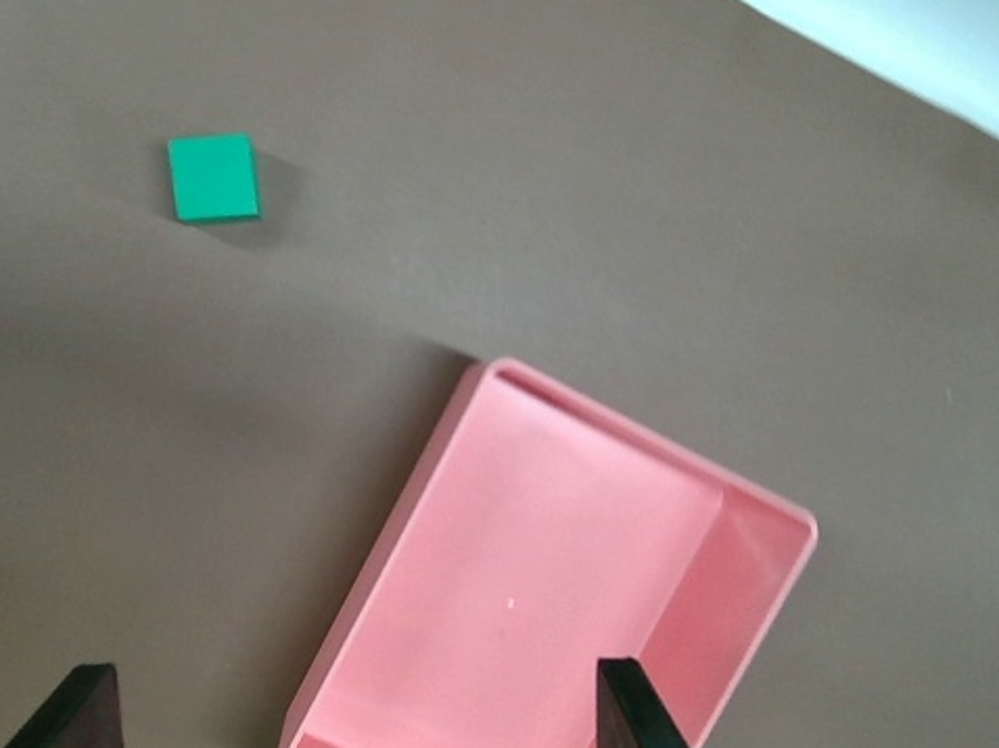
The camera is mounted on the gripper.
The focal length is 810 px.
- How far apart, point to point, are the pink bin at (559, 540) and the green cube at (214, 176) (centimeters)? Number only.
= 34.8
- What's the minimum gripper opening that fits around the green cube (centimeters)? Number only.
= 5.1
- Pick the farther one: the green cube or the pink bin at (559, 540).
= pink bin
